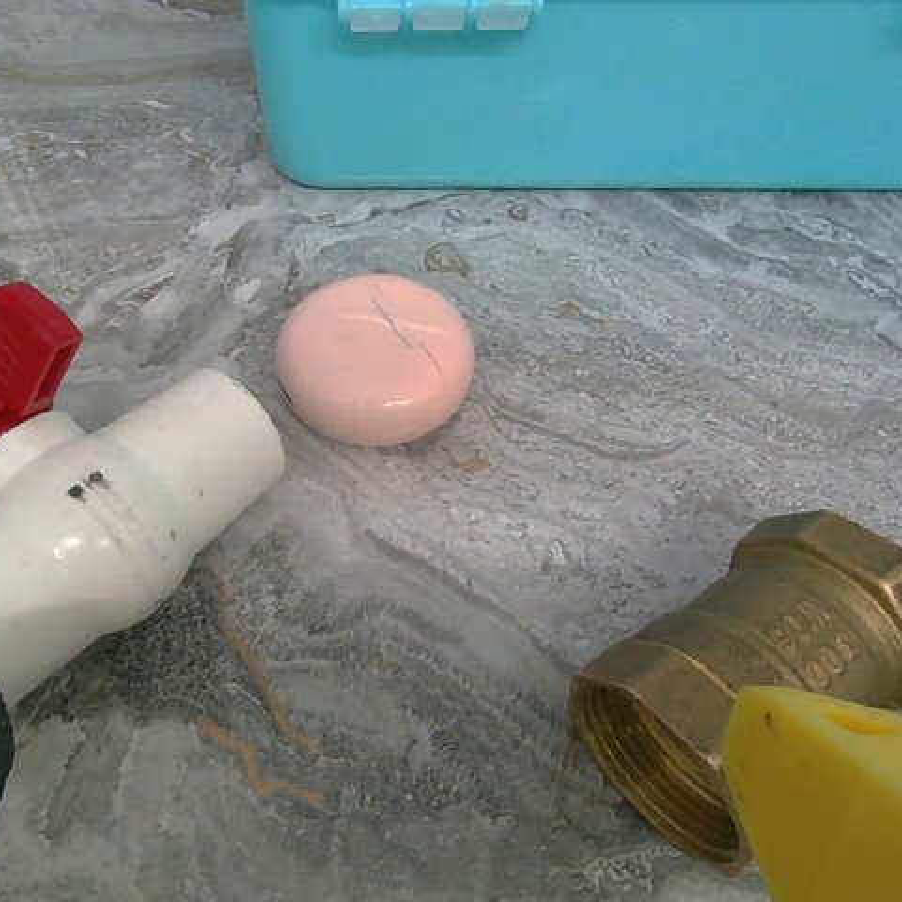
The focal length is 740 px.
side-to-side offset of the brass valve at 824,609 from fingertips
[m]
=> Right: 0.08 m.
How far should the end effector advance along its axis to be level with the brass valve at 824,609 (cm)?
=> 3 cm.
